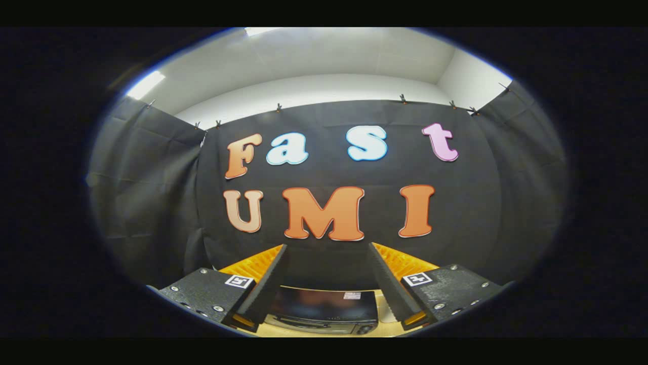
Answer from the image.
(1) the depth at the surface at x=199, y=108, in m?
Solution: ~1.484 metres
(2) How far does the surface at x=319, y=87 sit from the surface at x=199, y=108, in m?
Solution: ~1.680 metres
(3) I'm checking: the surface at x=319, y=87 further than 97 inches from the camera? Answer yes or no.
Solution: No
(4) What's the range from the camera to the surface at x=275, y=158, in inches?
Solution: ~28.7 inches
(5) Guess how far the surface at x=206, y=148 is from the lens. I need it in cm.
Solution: ~82.1 centimetres
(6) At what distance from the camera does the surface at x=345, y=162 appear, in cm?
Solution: ~67.4 centimetres
